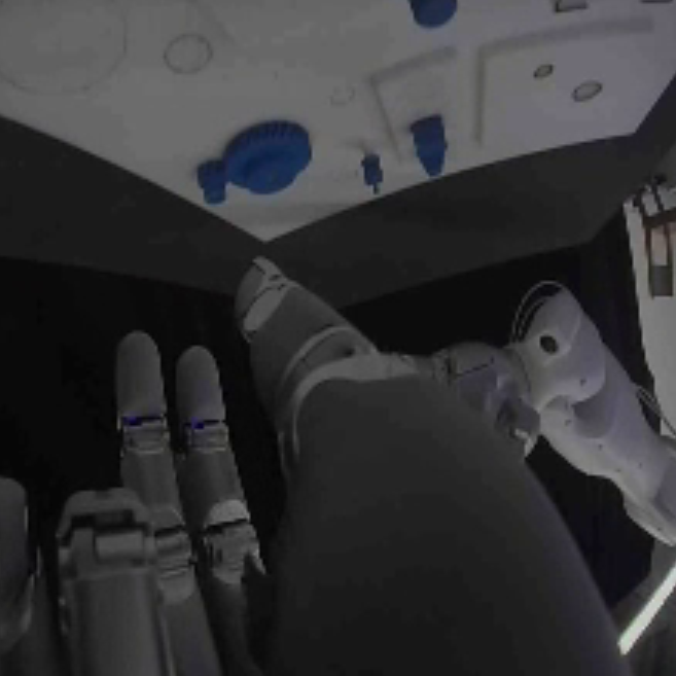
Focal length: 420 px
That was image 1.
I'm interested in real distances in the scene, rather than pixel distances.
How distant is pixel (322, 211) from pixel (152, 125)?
My estimate is 20.7 cm.
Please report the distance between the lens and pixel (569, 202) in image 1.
52.6 cm.
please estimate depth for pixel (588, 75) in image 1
It's about 24.7 cm away.
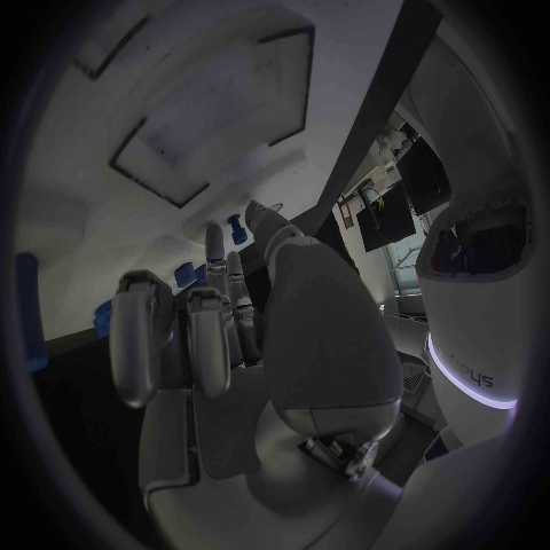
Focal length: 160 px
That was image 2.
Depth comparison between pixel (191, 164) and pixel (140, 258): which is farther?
Pixel (140, 258) lies farther out.
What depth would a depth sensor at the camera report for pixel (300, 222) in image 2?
Maybe 34.6 cm.
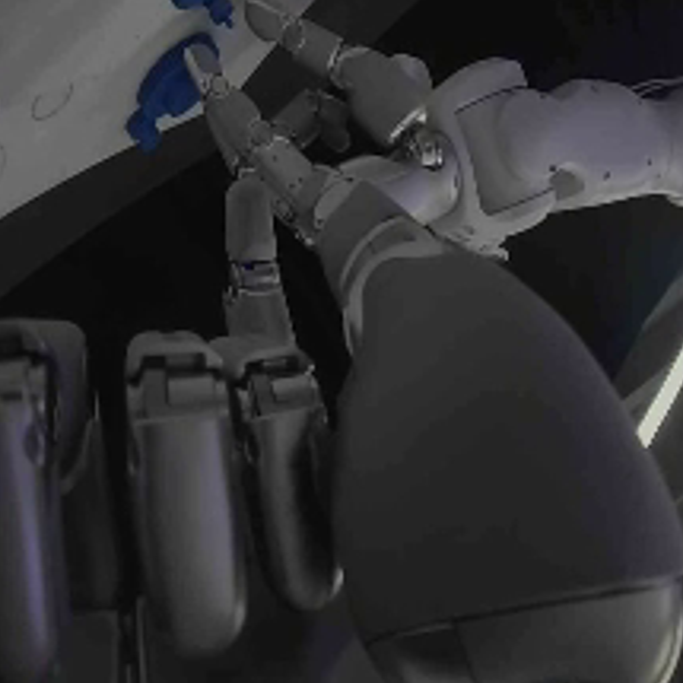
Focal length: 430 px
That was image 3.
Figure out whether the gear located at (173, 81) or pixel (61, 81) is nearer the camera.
Should be pixel (61, 81).
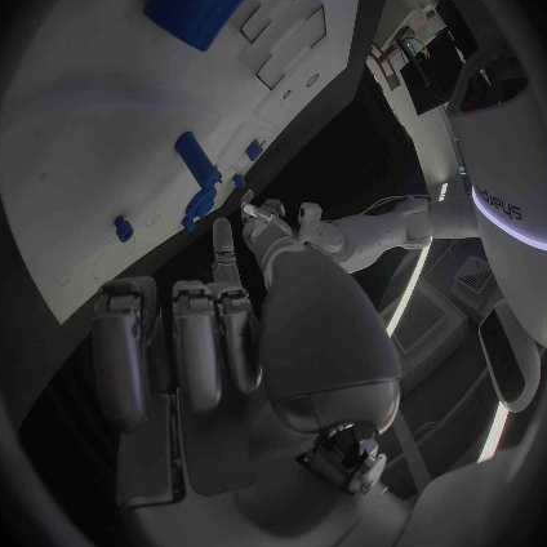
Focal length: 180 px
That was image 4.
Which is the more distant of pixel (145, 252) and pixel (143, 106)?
Pixel (145, 252).
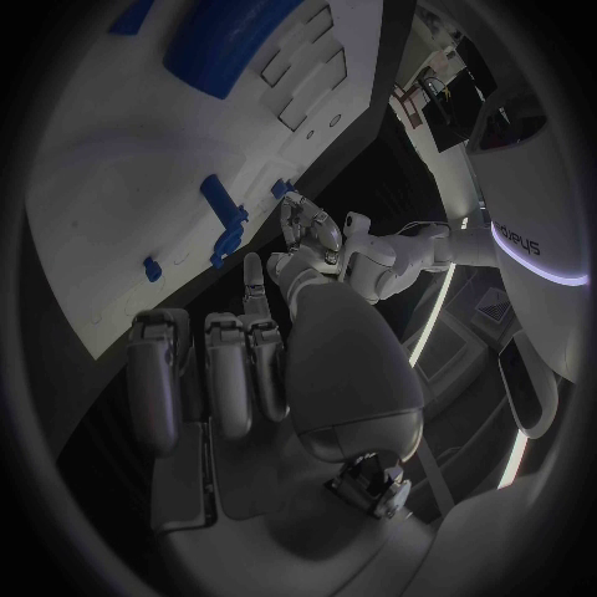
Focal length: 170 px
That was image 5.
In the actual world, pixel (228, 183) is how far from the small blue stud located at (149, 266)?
Roughly 9.1 cm in a straight line.
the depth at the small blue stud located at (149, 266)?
Estimated at 10.7 cm.
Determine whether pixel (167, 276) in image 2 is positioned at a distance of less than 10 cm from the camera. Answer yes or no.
no
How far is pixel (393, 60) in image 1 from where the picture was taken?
22.8 cm.
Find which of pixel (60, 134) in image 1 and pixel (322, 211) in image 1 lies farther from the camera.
I'd go with pixel (322, 211) in image 1.
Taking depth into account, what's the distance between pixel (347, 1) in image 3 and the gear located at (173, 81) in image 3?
Roughly 26.1 cm.
